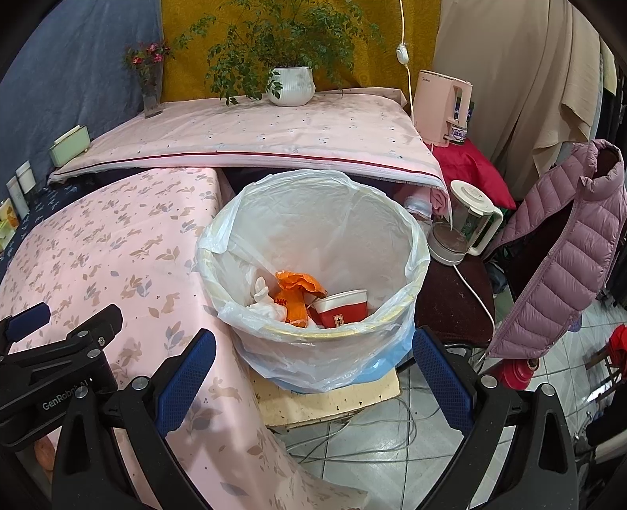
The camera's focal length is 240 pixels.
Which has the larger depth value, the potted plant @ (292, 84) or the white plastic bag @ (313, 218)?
the potted plant

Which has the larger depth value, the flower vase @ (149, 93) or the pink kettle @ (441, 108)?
the flower vase

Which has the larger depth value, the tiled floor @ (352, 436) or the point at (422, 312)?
the tiled floor @ (352, 436)

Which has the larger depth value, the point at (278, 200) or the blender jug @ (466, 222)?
the blender jug @ (466, 222)

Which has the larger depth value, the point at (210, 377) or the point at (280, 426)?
the point at (280, 426)

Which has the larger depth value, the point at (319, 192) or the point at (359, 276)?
the point at (359, 276)

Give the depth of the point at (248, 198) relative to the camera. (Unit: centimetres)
around 31 cm

